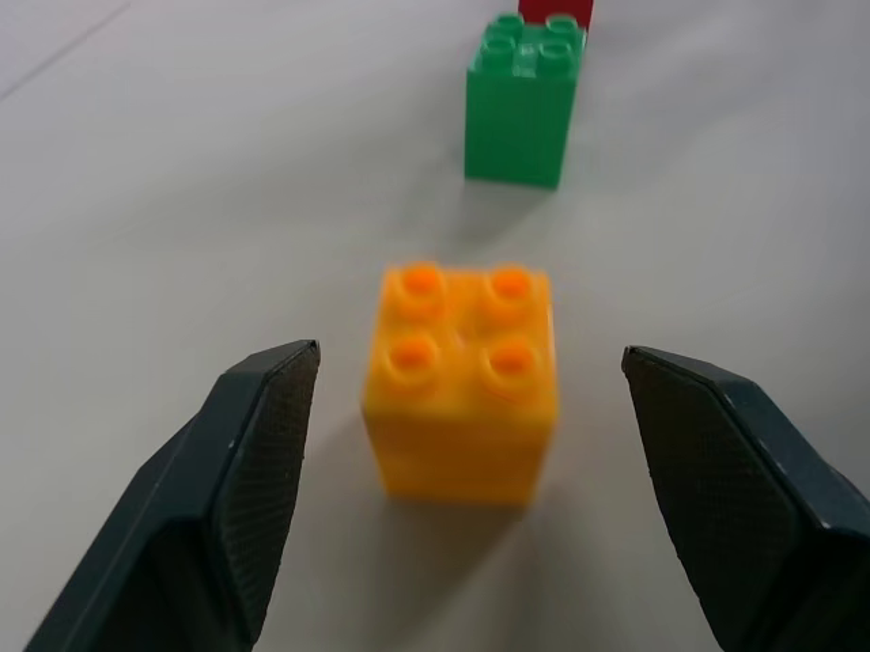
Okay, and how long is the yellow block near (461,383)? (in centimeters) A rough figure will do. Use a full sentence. End to end, the yellow block near (461,383) spans about 5 centimeters.
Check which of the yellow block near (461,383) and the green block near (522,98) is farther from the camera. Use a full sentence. Given the yellow block near (461,383) and the green block near (522,98), the farther one from the lens is the green block.
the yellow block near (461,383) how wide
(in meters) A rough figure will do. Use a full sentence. The yellow block near (461,383) is roughly 0.03 meters across.
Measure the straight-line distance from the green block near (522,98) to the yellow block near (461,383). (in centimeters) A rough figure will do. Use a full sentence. Measured point to point, the green block near (522,98) and the yellow block near (461,383) are 10 centimeters apart.
